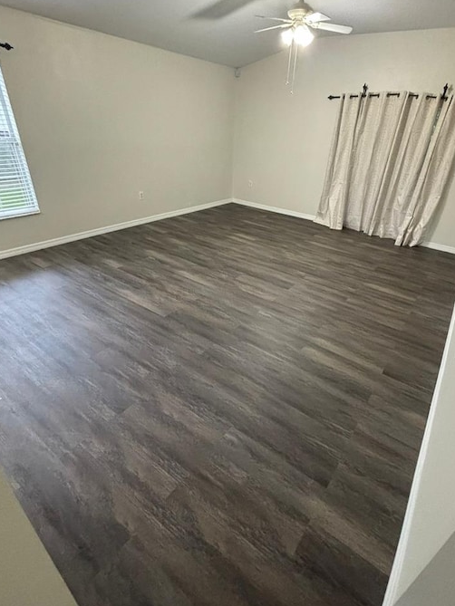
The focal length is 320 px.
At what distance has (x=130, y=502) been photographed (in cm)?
139

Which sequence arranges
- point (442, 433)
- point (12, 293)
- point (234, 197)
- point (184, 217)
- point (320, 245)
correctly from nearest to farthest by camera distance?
point (442, 433), point (12, 293), point (320, 245), point (184, 217), point (234, 197)

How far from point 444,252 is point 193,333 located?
365cm

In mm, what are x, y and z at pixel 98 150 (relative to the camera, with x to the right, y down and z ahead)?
(-1517, -1806, 3927)

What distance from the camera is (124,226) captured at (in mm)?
4533

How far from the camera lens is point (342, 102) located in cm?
424

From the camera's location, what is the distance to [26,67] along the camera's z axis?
3150mm

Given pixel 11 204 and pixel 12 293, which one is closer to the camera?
pixel 12 293

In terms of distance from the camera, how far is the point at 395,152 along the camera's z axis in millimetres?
4039

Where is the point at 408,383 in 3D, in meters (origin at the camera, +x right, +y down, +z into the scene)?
(1.17, 0.52, 2.00)

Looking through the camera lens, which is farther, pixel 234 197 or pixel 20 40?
pixel 234 197

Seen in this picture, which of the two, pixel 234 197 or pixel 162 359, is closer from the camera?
pixel 162 359

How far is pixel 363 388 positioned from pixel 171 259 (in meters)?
2.45

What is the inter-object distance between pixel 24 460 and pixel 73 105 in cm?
355

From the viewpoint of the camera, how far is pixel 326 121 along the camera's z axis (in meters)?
4.52

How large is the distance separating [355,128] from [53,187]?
384 cm

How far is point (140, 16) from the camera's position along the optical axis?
3151 mm

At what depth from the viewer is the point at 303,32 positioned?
267 centimetres

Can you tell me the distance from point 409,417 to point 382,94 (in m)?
4.02

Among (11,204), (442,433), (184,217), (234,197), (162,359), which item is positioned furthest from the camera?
(234,197)

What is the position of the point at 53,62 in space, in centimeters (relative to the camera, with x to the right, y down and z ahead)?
(-170, -238, 330)

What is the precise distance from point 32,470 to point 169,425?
626 millimetres

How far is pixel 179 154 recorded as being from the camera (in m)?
4.88
